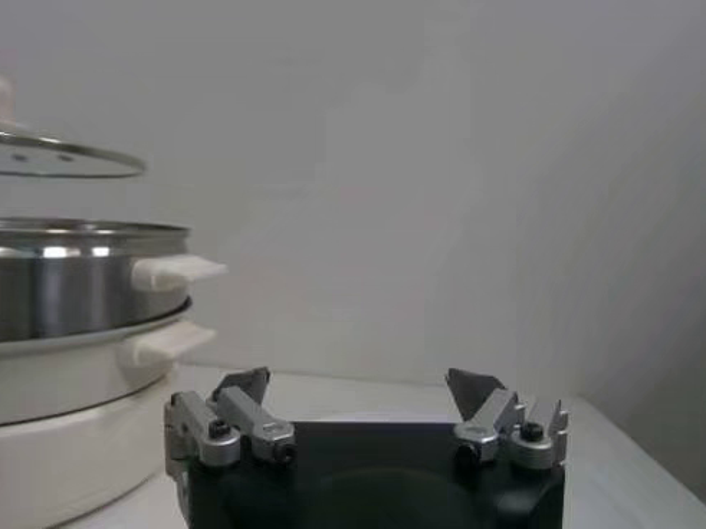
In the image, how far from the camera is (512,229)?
669mm

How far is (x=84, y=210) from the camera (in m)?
0.725

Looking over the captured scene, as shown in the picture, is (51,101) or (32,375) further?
(51,101)

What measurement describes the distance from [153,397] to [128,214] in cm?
41.9

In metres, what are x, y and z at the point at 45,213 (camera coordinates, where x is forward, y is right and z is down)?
(0.731, -0.491, -0.082)

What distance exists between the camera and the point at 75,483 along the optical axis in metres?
0.331

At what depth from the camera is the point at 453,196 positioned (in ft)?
2.203

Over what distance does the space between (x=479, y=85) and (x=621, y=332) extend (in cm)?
39.8

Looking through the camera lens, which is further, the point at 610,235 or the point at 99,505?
the point at 610,235

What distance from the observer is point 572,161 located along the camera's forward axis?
0.652 m

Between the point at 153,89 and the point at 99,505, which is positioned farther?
the point at 153,89

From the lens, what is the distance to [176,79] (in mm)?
691

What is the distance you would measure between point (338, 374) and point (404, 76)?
1.450 ft

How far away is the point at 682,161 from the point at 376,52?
0.438 meters

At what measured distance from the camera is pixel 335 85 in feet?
2.203

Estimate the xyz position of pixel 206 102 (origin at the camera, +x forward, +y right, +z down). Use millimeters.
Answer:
(690, -218, -240)

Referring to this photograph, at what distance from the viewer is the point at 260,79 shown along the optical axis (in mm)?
680
